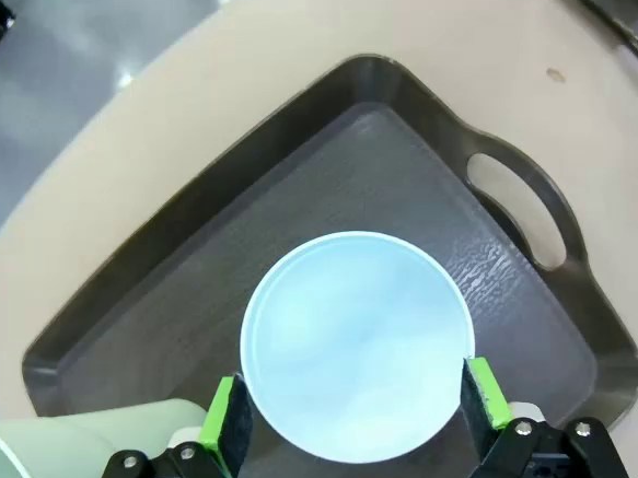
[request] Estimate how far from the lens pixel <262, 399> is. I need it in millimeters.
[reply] 181 mm.
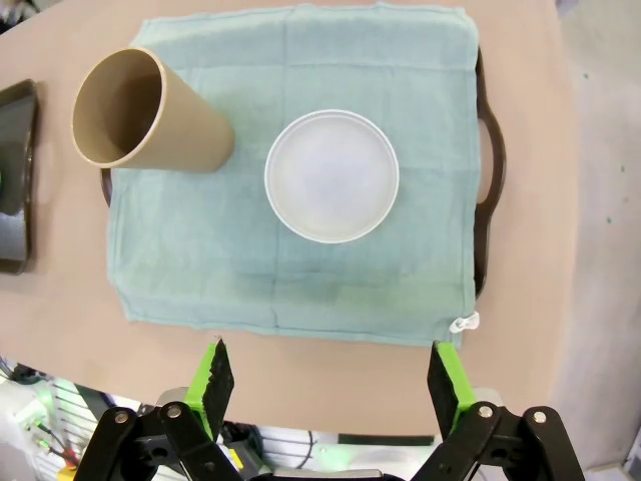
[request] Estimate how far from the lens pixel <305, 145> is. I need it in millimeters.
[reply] 325 mm.
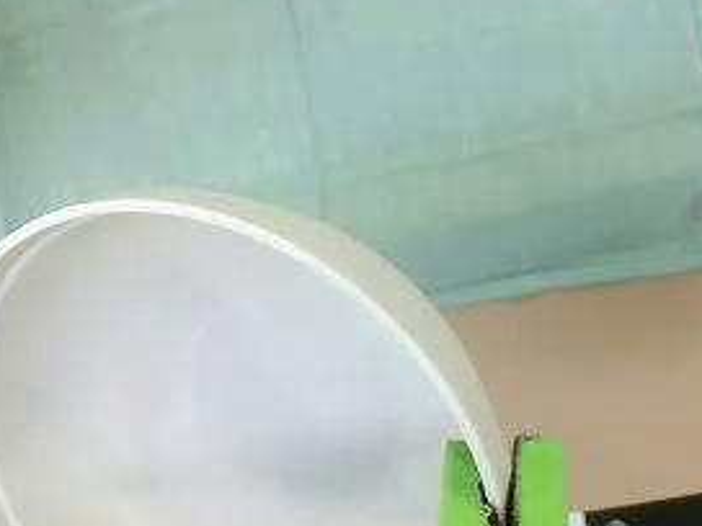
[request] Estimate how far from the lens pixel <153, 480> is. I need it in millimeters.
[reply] 202 mm.
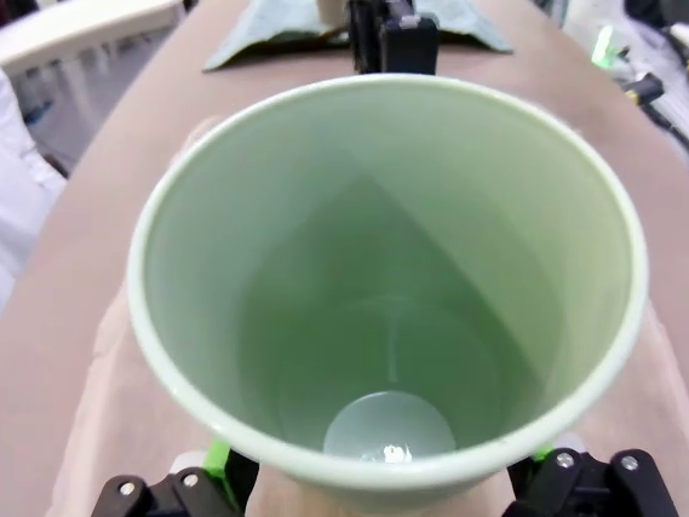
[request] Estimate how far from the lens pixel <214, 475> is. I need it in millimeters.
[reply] 98 mm.
